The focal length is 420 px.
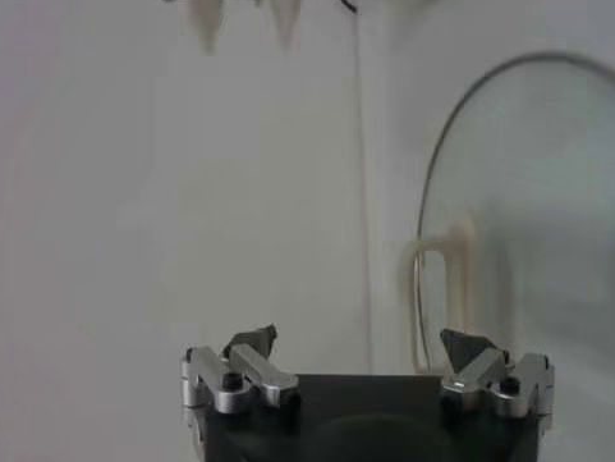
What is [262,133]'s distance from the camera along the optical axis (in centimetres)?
59.9

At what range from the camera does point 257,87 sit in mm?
597

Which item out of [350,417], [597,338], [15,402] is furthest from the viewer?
[15,402]

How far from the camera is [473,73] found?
0.29 metres

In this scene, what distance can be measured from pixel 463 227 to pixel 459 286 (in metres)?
0.05

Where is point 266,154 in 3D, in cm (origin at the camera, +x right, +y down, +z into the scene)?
(-5.6, -10.8, 60.0)

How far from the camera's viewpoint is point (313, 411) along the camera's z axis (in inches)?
5.72

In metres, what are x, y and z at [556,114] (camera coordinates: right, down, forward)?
(0.132, -0.062, 0.212)

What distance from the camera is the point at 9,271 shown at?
22.48 inches

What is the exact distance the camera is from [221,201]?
0.59 meters

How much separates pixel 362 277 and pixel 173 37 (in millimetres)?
421

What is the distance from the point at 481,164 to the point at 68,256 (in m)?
0.53

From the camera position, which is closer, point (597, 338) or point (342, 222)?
point (597, 338)

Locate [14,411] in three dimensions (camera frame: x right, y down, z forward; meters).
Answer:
(-0.377, 0.233, 0.573)

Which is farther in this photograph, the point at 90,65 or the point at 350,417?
the point at 90,65

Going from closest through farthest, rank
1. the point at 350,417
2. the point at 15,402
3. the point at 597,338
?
the point at 350,417, the point at 597,338, the point at 15,402

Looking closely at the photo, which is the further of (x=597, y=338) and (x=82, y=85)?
(x=82, y=85)

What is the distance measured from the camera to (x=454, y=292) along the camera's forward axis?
327 millimetres

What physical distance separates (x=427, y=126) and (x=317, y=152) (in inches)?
9.99

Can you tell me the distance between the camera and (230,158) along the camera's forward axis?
1.952 feet

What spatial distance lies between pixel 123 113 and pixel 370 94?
0.33 metres

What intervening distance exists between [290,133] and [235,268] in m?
0.20

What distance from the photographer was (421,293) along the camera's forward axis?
408 millimetres
